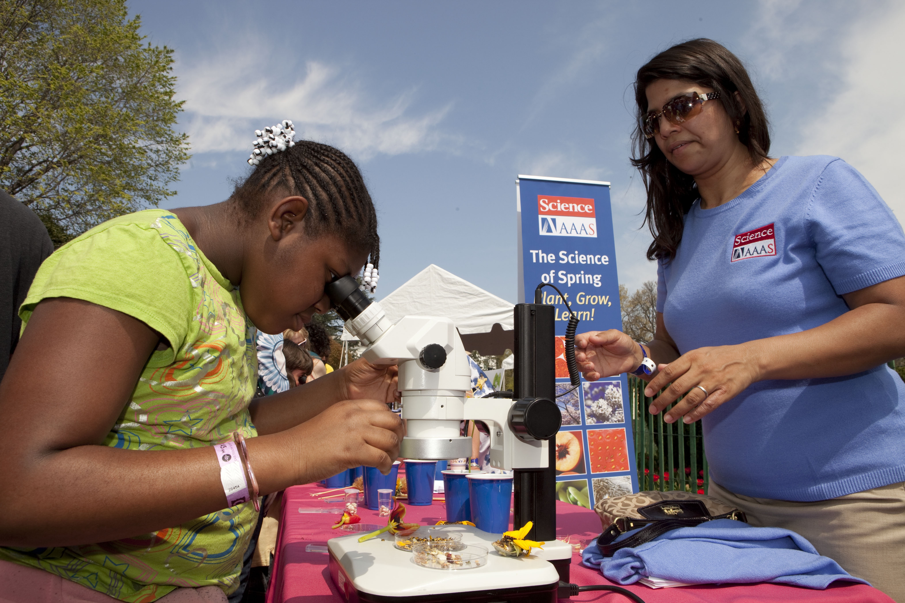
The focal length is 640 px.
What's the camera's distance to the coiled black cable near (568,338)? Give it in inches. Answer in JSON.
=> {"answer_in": 31.1}
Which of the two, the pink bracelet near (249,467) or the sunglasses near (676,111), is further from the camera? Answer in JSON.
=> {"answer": "sunglasses"}
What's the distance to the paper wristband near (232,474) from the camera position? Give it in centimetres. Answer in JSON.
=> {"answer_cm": 57.4}
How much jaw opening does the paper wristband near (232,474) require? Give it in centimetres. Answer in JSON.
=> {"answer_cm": 2.3}
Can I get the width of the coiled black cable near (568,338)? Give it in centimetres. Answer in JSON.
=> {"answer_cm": 1.1}
